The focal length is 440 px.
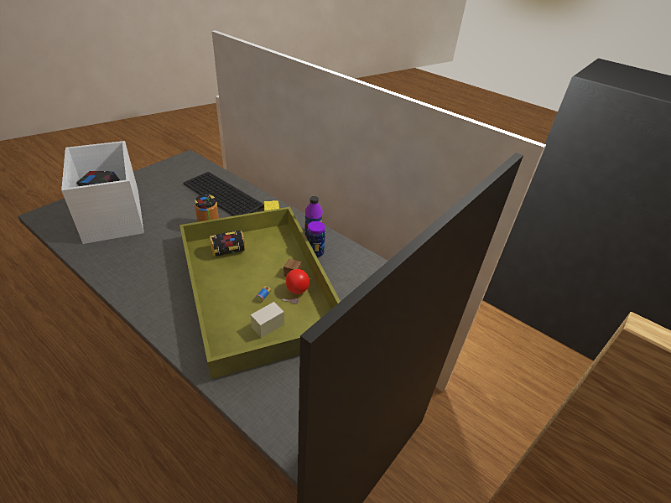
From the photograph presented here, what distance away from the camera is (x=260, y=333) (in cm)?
124.8

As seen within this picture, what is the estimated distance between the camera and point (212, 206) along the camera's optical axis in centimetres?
155.2

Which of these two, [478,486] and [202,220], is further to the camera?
[478,486]

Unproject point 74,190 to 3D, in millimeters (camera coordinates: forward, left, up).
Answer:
(1397, 837, 195)

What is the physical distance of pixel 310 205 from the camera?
5.062 feet

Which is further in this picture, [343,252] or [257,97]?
[257,97]

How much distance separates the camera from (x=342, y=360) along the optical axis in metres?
0.736

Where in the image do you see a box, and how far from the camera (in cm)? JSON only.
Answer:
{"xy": [267, 319], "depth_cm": 123.9}

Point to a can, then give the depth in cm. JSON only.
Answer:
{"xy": [227, 243], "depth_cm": 147.9}

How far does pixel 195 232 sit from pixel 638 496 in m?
1.524

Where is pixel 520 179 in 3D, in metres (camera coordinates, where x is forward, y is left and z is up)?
(1.319, -0.559, 0.217)

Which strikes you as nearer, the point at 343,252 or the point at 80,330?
the point at 343,252

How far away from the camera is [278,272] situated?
1472 mm

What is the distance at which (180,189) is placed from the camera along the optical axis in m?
1.823

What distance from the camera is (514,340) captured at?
7.574 feet

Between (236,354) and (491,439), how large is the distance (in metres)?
1.317

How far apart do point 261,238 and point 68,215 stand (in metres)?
0.738

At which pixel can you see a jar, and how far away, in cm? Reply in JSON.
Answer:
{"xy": [316, 237], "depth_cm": 148.3}

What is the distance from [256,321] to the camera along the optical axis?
1.235m

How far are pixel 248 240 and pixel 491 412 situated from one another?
1343 mm
